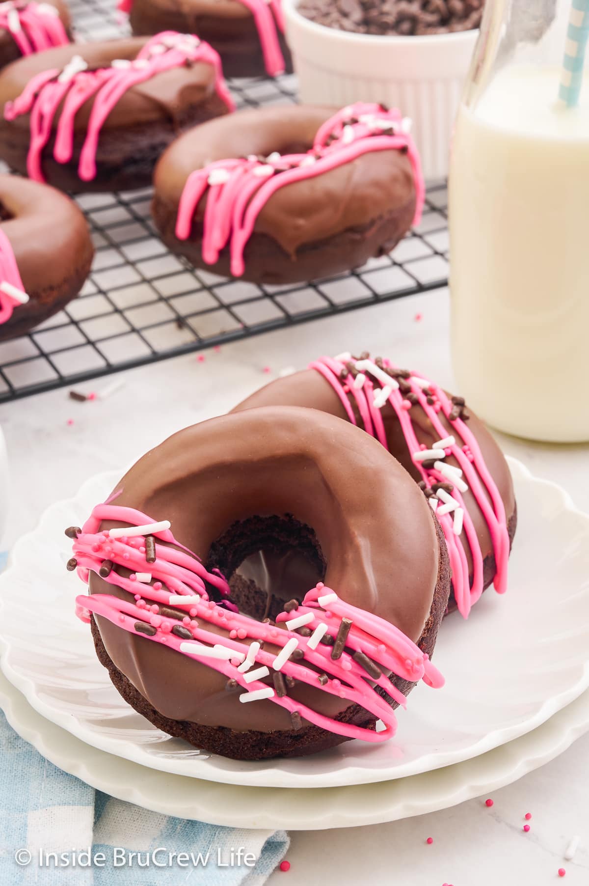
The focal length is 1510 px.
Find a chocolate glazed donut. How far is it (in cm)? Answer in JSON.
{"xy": [236, 521], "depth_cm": 35.3}
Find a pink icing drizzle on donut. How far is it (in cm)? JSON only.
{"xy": [244, 626], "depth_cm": 32.1}
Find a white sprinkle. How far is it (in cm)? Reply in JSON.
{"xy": [210, 650], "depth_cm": 31.5}
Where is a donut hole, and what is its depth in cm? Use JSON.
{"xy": [268, 563], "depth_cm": 36.7}
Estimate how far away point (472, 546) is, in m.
0.358
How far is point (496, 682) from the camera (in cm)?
34.4
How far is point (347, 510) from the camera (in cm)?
33.2
